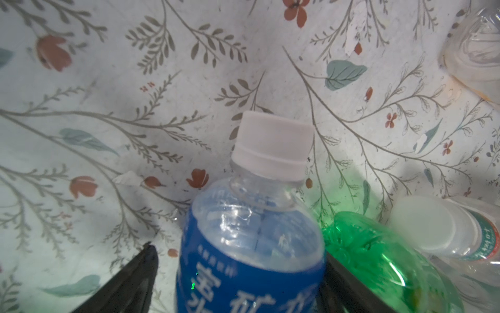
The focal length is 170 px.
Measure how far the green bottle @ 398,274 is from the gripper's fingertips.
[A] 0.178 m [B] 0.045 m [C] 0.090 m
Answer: [C] 0.090 m
